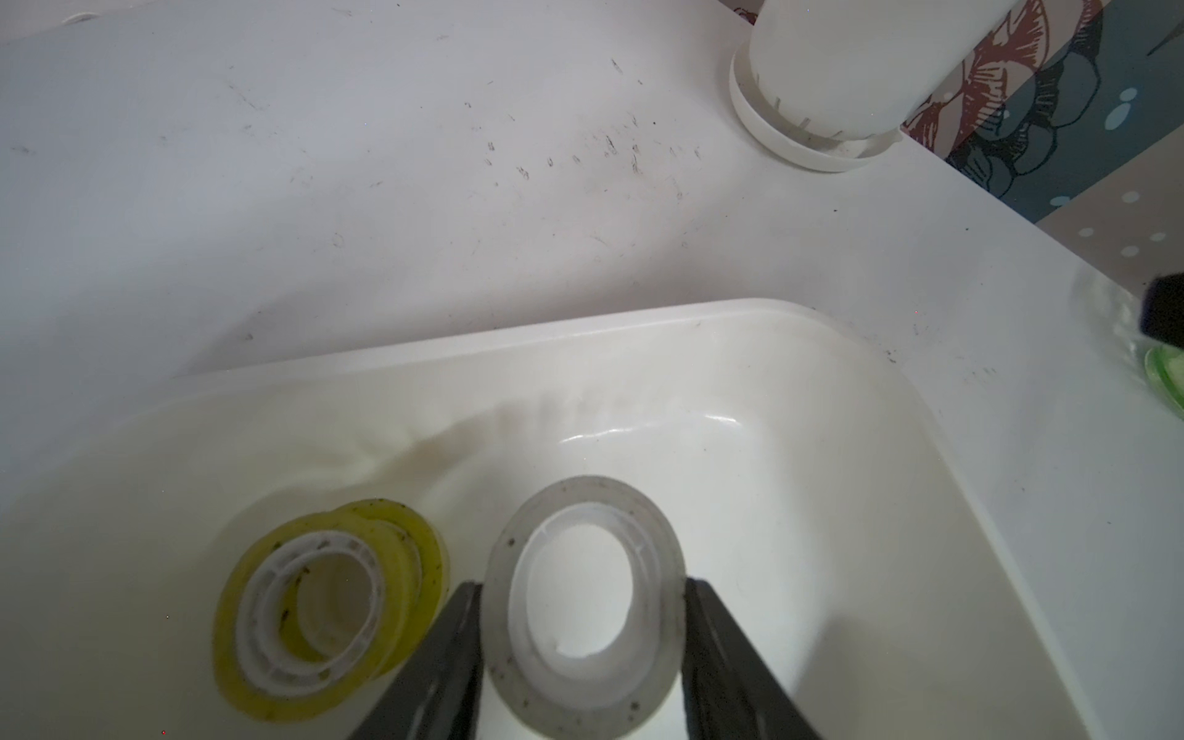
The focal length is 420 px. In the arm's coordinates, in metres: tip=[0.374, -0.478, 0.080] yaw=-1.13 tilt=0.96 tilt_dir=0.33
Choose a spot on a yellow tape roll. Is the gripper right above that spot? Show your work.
Yellow tape roll: at (298, 687)
Going straight down, the gripper lands at: (557, 595)
Gap right in the picture ≈ -0.067 m
Gap up in the picture ≈ -0.018 m
Picture right, in the arm's axes = (cos(yaw), sin(yaw)) = (cos(-1.13), sin(-1.13)) = (0.427, -0.904)
Picture up, in the arm's axes = (-sin(yaw), cos(yaw)) = (0.904, 0.427)
Move = gap right * picture right + gap up * picture up = -0.067 * (0.427, -0.904) + (-0.018) * (0.904, 0.427) = (-0.045, 0.053) m
Goal = tip + move = (0.374, -0.478) + (-0.045, 0.053) = (0.329, -0.425) m
Distance to move = sqrt((-0.045)^2 + 0.053^2) = 0.070 m
Lined up (within 0.02 m)? 0.070 >= 0.02, so no
